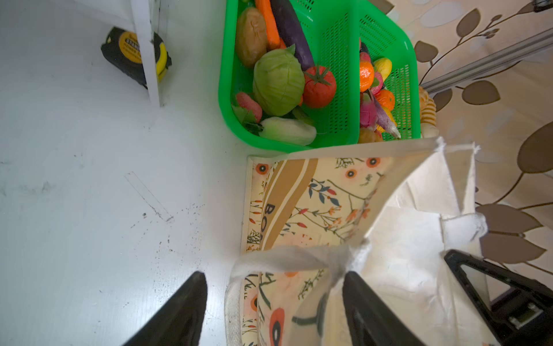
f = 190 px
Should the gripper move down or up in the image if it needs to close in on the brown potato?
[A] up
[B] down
[A] up
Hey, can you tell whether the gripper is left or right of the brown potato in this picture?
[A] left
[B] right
[B] right
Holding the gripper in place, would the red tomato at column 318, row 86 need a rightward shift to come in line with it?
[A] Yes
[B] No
[B] No
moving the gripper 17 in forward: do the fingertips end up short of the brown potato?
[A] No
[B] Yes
[A] No
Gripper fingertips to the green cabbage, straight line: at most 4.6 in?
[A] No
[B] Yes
[A] No
